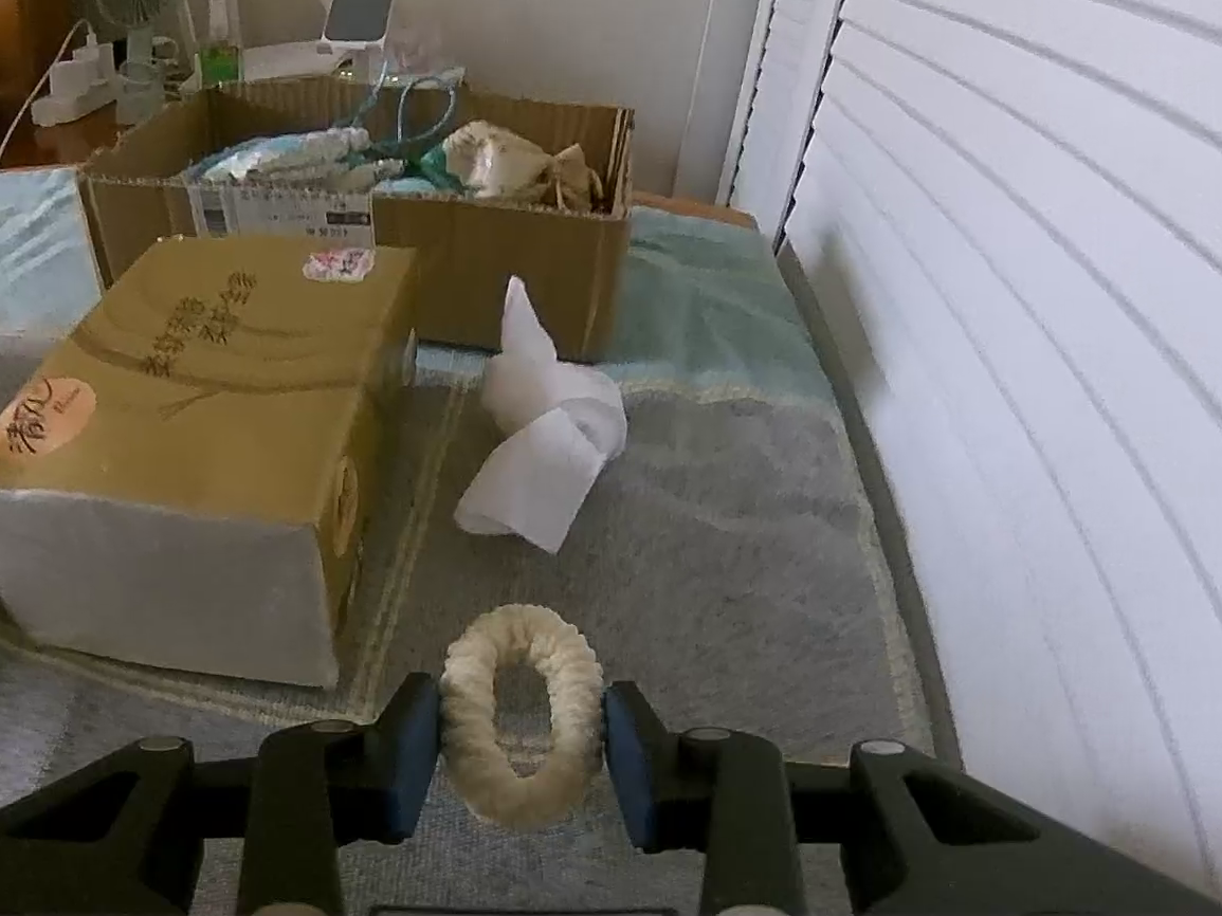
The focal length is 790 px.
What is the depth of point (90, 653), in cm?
18.6
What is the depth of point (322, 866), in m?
0.064
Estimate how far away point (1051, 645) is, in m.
0.167
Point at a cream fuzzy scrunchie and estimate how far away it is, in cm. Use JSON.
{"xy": [506, 636], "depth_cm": 15.0}
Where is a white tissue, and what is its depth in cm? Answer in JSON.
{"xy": [559, 416], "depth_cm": 21.3}
